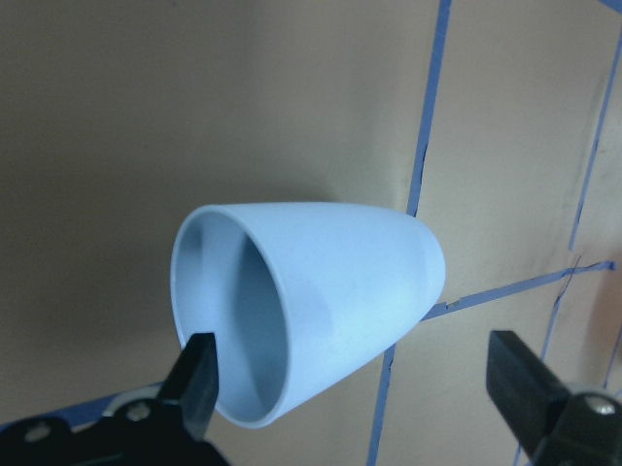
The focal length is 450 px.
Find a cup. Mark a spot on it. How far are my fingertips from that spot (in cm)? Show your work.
Where the fingertips would meet: pixel (351, 341), depth ≈ 15.9 cm
Cup: pixel (330, 292), depth ≈ 14.7 cm
Ahead = object depth − fingertip depth = 14.7 − 15.9 = -1.2 cm
Right of the fingertips ≈ -0.8 cm
Down from the fingertips ≈ -1.9 cm
Total distance = √(ahead² + right² + down²) = √((-1.2)² + (-0.8)² + (-1.9)²) = 2.4 cm
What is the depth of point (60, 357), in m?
0.172
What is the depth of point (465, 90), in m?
0.276
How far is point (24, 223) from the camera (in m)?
0.154
